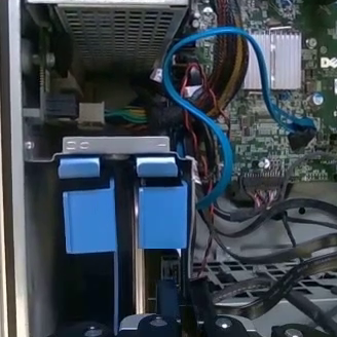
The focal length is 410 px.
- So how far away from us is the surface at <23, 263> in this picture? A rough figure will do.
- Roughly 153 millimeters
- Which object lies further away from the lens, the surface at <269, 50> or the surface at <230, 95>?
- The surface at <269, 50>
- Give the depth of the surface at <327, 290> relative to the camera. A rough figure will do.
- Roughly 255 millimeters
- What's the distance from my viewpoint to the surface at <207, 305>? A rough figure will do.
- Roughly 127 millimeters
